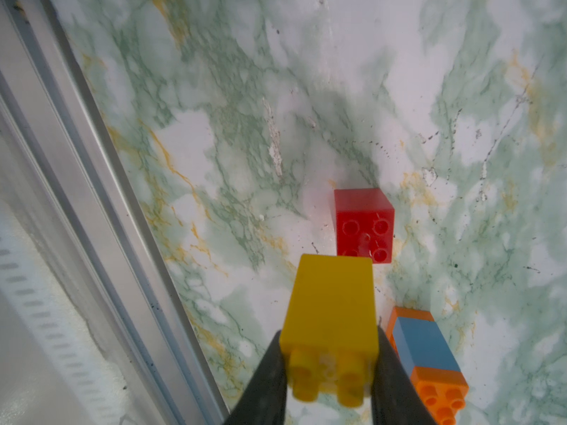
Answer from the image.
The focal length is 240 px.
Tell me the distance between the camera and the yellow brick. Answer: 7.6 cm
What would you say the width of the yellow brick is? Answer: 3.1 cm
